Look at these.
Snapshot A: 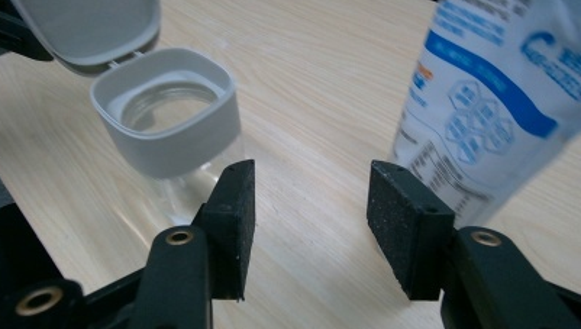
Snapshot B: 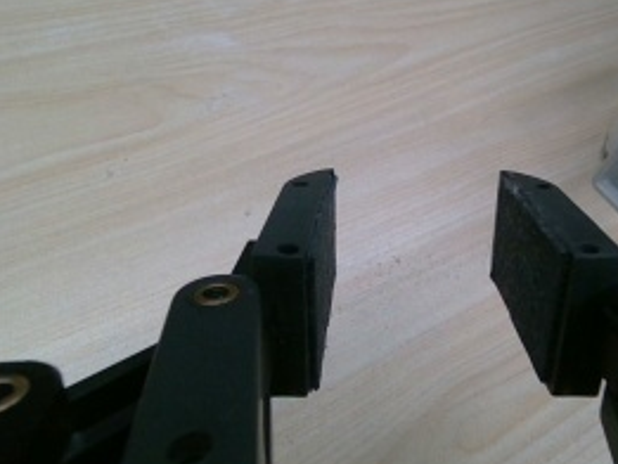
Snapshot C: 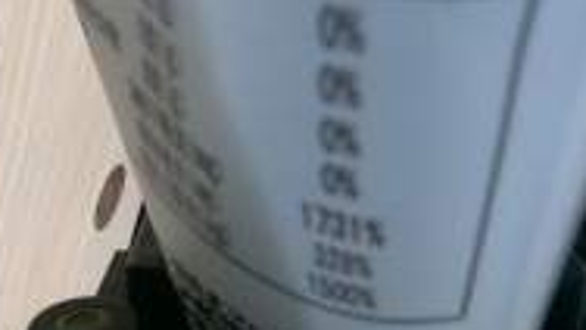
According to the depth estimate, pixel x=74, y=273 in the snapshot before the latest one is 17.7 cm from the camera.
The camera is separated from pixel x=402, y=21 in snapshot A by 46.4 cm.
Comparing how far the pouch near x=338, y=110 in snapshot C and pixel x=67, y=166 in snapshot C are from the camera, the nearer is the pouch near x=338, y=110 in snapshot C.
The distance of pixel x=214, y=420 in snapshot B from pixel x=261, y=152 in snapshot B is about 16.2 cm.
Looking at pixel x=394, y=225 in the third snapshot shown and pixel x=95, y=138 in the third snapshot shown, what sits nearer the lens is pixel x=394, y=225 in the third snapshot shown.
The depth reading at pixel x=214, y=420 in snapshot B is 5.7 cm.
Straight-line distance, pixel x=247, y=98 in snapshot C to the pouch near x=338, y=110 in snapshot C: 0.7 cm.
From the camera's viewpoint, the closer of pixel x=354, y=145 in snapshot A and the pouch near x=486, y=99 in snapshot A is the pouch near x=486, y=99 in snapshot A.
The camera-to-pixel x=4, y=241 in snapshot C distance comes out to 32.2 cm.
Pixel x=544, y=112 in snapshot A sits 10.2 cm from the camera.
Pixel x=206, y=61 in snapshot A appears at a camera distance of 20.6 cm.
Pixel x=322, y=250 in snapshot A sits 23.2 cm from the camera.
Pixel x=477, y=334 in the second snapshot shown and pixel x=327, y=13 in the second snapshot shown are 18.5 cm apart.
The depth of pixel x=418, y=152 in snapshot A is 15.5 cm.
